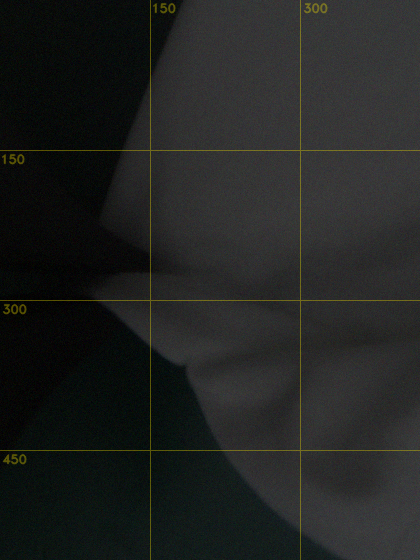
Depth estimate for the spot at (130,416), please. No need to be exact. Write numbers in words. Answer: one hundred sixteen millimetres
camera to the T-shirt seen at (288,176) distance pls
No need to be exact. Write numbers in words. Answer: one hundred ten millimetres
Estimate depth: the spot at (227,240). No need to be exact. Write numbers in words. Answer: one hundred twelve millimetres
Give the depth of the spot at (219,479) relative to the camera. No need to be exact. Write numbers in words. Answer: one hundred ten millimetres
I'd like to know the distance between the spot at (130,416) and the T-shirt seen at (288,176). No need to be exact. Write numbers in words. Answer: seventy-five millimetres
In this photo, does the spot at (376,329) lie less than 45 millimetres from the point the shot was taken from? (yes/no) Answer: no
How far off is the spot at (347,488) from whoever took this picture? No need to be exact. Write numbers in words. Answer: ninety-three millimetres
